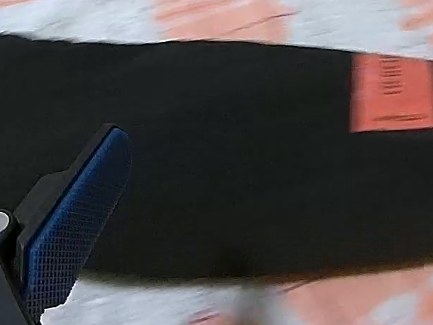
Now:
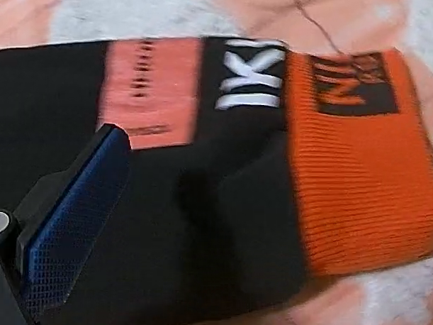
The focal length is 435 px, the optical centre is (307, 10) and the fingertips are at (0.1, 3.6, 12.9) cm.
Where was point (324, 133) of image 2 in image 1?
out of view
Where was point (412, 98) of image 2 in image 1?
out of view
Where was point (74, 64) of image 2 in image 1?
[327, 64]
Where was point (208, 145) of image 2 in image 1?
out of view
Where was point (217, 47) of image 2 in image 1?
out of view
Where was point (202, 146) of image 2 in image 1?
out of view
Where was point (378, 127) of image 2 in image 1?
out of view
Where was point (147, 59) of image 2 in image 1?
[391, 69]
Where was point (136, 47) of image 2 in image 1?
[379, 60]
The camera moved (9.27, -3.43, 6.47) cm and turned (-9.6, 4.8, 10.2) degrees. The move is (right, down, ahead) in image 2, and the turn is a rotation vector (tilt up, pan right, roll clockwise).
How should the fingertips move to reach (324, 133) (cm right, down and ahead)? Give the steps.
In image 1: out of view, so can't triangulate
Depth ≈ 14.1 cm
Right of the camera = (x − centre x) × depth ÷ focal length = (324 − 307) × 14.1 ÷ 435 = 0.6 cm
Down from the camera = (y − centre y) × depth ÷ focal length = (133 − 10) × 14.1 ÷ 435 = 4.0 cm
Offset = (right, down, depth) − fingertips = (0.6, 4.0, 14.1) − (0.1, 3.6, 12.9) = (0.5, 0.4, 1.2) cm
Would the fingertips close on that exact spot? maybe
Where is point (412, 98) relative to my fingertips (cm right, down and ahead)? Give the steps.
In image 1: out of view, so can't triangulate
Depth ≈ 15.9 cm
Right of the camera ≈ 4.0 cm
Down from the camera ≈ 3.3 cm
Offset = (right, down, depth) − fingertips = (4.0, 3.3, 15.9) − (0.1, 3.6, 12.9) = (3.9, -0.3, 3.0) cm
Would the fingertips close on that exact spot? no
